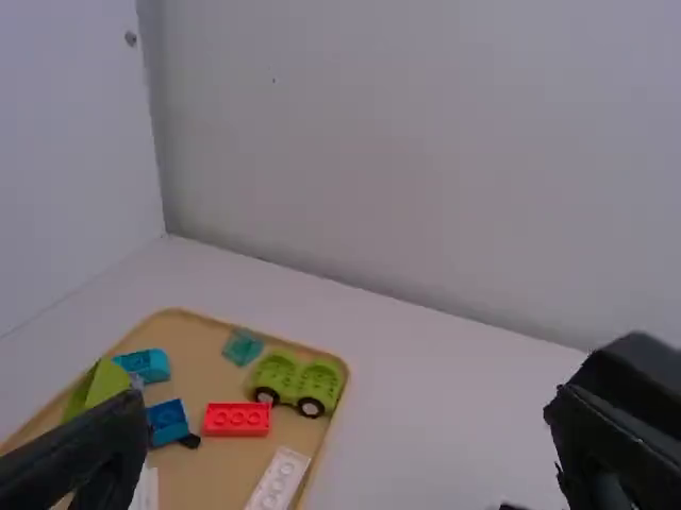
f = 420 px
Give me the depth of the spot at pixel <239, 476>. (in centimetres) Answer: 37.2 centimetres.
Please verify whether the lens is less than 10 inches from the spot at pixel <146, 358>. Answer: Nope.
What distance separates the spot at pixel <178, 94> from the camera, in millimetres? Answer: 618 millimetres.
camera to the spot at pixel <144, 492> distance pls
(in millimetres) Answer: 340 millimetres.
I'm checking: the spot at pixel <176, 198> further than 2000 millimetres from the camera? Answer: Nope.
